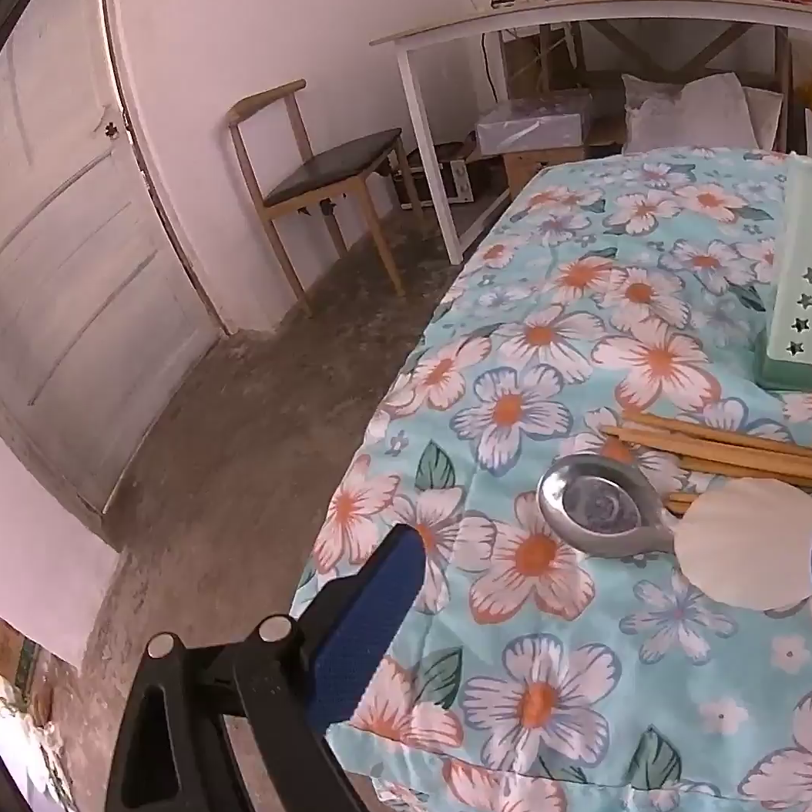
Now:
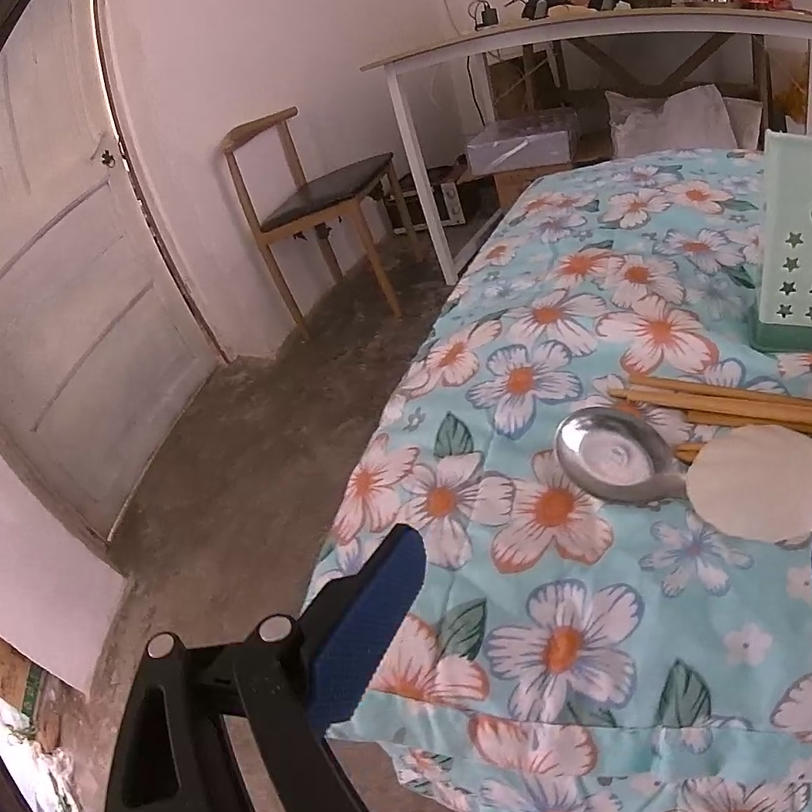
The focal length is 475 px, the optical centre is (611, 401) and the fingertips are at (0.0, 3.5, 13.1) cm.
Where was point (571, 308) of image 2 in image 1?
[566, 328]
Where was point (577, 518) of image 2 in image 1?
[559, 567]
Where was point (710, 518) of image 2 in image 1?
[696, 580]
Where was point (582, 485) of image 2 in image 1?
[563, 536]
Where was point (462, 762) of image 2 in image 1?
[437, 797]
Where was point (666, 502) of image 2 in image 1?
[652, 557]
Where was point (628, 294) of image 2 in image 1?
[628, 315]
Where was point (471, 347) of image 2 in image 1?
[459, 367]
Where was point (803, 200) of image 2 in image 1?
out of view
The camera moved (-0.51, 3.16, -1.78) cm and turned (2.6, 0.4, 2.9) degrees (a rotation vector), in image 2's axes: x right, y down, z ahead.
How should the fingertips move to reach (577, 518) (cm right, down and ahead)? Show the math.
Match in image 1: (559, 567)
Lens distortion: too large to triangulate
Estimated depth ~ 21.9 cm
Right of the camera = (x - centre x) * depth / focal length = (577 - 611) * 21.9 / 475 = -1.6 cm
Down from the camera = (y - centre y) * depth / focal length = (518 - 401) * 21.9 / 475 = 5.4 cm
From the fingertips = (right, down, depth) - fingertips = (-1.6, 5.4, 21.9) - (0.0, 3.5, 13.1) = (-1.6, 1.9, 8.8) cm
Between the fingers? no
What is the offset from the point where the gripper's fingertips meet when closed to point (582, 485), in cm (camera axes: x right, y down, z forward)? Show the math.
Match in image 1: (563, 536)
Lens distortion: small
Corrected for the turn = (563, 536) rotated by (-2.6, -0.4, -2.9) degrees = (566, 562)
Parallax in y = 562 - 485 = 77 px
Pixels from centre = 562 - 401 = 161 px
Depth = (focal length * move down - pixels from centre * move ahead) / parallax = (475 * 3.16 - 161 * (-1.78)) / 77 = (1501 - (-286.58)) / 77 = 1787.58 / 77 = 23.2 cm
Right of the camera = (x - centre x) * depth / focal length = (582 - 611) * 23.2 / 475 = -1.4 cm
Down from the camera = (y - centre y) * depth / focal length = (485 - 401) * 23.2 / 475 = 4.1 cm
From the fingertips = (right, down, depth) - fingertips = (-1.4, 4.1, 23.2) - (0.0, 3.5, 13.1) = (-1.4, 0.6, 10.1) cm
Between the fingers? no
